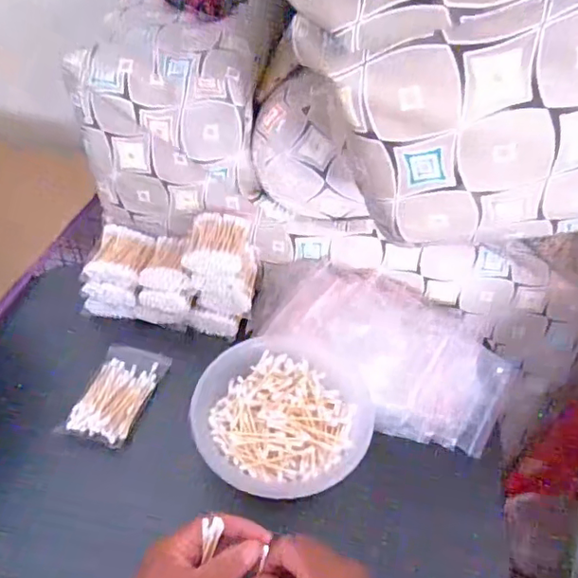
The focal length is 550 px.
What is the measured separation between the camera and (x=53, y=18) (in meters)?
0.86

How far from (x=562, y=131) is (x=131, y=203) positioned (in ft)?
1.48

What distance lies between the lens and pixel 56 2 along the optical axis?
2.781ft

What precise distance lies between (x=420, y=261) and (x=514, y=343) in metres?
0.18

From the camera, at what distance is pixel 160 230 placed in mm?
644

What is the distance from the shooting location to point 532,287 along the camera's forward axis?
0.64 metres

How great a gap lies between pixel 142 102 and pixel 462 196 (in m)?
0.31

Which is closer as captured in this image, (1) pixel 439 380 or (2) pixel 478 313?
(1) pixel 439 380

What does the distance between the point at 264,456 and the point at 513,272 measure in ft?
1.18

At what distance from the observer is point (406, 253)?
0.63 m

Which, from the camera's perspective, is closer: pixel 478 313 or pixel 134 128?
pixel 134 128

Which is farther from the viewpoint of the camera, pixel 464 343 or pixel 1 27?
pixel 1 27

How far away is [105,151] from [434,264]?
0.39 meters

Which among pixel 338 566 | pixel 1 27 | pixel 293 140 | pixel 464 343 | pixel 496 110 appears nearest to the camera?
pixel 496 110

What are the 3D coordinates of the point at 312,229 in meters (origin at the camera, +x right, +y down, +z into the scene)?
(0.026, -0.068, 0.623)

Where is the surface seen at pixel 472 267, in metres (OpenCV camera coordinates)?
(0.212, -0.025, 0.632)

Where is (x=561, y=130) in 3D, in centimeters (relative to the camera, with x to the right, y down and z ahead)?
(17.3, -10.1, 34.7)

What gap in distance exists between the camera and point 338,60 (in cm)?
35.1

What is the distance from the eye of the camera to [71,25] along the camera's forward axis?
86.8cm

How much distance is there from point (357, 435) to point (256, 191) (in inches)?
10.72

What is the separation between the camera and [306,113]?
1.703 feet

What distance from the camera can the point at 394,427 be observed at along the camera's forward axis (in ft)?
1.78

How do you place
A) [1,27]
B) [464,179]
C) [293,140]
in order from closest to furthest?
1. [464,179]
2. [293,140]
3. [1,27]
